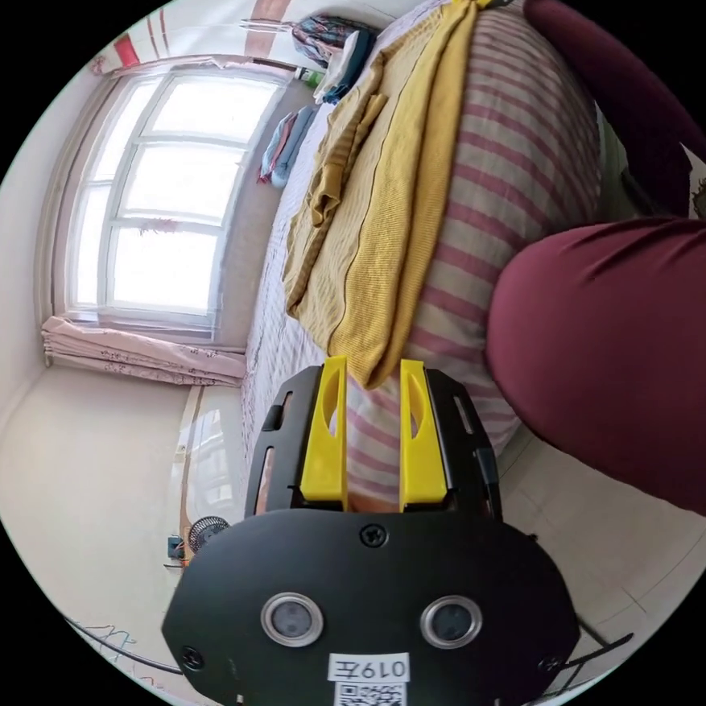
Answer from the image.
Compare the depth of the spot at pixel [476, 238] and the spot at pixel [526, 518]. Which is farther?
The spot at pixel [526, 518]

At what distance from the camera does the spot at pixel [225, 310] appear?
2.32 m

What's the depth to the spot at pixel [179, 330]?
2.24 m

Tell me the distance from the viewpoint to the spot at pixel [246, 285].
2.30 m

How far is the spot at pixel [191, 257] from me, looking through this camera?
2.16 m

